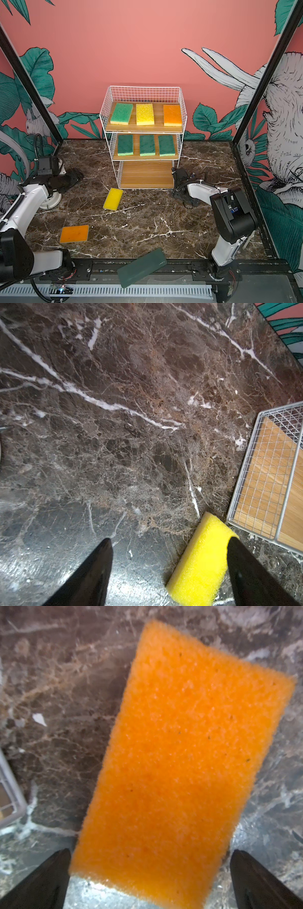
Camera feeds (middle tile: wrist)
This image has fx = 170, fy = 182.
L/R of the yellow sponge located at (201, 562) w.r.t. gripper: right
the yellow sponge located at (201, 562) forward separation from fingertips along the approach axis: 86 mm
